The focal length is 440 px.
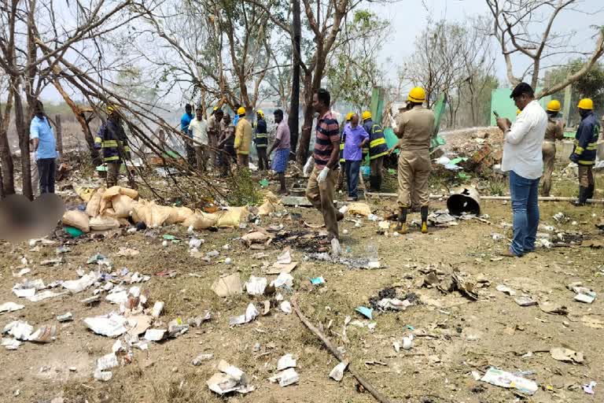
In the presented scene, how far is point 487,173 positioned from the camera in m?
9.42

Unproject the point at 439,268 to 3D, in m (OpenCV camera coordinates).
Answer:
(1.26, 0.62, 4.05)

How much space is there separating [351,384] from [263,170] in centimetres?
842

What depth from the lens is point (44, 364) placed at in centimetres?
281

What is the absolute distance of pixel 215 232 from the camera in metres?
5.65

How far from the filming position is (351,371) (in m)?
2.65

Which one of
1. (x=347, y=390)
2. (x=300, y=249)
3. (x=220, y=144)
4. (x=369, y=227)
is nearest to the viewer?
(x=347, y=390)

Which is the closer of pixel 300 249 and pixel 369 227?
pixel 300 249

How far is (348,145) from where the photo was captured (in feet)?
24.9

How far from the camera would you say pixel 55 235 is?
209 inches

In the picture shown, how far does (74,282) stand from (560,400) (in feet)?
12.6

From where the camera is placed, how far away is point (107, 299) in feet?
12.1

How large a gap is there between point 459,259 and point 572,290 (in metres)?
1.05

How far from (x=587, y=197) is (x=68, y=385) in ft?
24.2

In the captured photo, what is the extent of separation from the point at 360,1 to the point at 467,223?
5632 millimetres

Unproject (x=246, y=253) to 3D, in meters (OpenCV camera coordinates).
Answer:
(-0.60, 0.57, 4.76)

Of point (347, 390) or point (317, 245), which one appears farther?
point (317, 245)

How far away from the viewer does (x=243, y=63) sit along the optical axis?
11.7 meters

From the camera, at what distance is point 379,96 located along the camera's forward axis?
394 inches

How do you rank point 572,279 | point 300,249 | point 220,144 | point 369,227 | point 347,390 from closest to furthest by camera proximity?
point 347,390, point 572,279, point 300,249, point 369,227, point 220,144

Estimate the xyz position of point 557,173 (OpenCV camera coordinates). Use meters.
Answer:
(5.92, -0.65, 10.17)

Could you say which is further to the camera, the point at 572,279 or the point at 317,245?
the point at 317,245

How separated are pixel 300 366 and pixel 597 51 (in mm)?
8331
